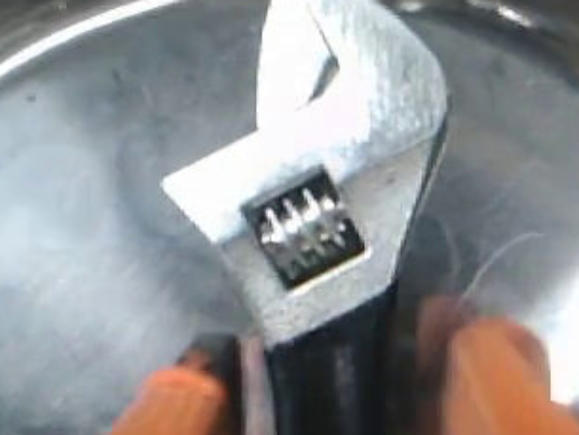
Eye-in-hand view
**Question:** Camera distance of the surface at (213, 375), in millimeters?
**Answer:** 112 mm

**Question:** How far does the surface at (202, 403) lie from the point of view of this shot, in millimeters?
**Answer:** 105 mm

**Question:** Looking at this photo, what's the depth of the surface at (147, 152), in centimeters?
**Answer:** 17.5 cm

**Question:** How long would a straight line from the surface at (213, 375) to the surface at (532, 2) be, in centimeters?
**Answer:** 8.6 cm

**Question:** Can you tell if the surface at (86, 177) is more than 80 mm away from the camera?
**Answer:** yes

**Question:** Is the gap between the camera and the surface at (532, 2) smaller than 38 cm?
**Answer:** yes

